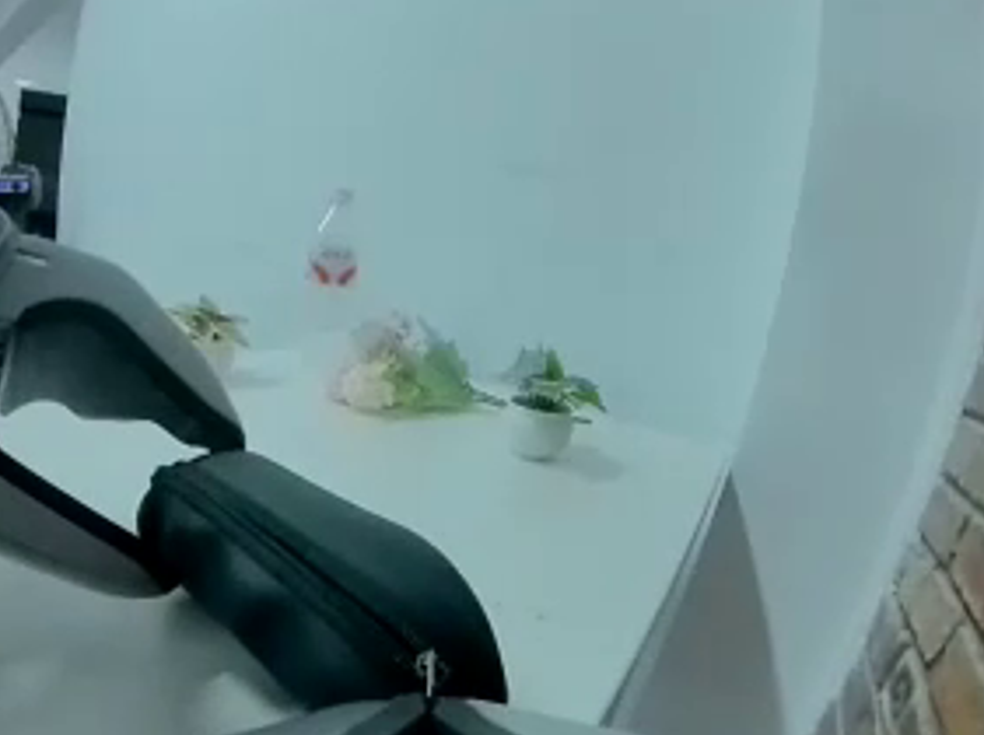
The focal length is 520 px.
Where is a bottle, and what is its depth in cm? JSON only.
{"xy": [337, 243], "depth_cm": 61.3}
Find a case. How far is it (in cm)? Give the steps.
Pixel: (306, 561)
Edges: (258, 659), (394, 522)
Span in pixels = sqrt((394 - 258)^2 + (659 - 522)^2) = 193 px
Actual span ≈ 5.7 cm
Distance = focal length * actual span / span in pixels = 520 * 5.7 / 193 = 15.4 cm
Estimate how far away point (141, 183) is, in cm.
133.9
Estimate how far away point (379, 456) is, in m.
0.398
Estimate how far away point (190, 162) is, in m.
1.189
